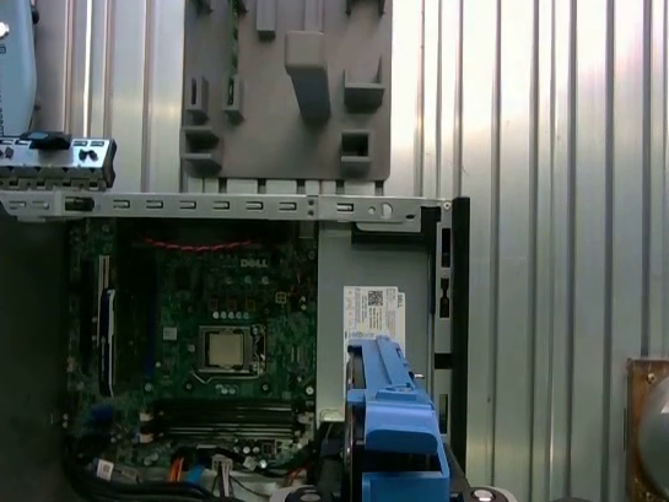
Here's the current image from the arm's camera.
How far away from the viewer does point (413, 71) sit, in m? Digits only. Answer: 0.499
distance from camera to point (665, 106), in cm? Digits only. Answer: 49.3
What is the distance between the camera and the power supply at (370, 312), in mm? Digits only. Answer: 333
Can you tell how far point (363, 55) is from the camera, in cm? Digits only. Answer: 49.2
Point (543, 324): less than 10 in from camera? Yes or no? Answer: No
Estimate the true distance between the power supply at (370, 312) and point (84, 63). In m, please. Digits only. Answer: 0.403
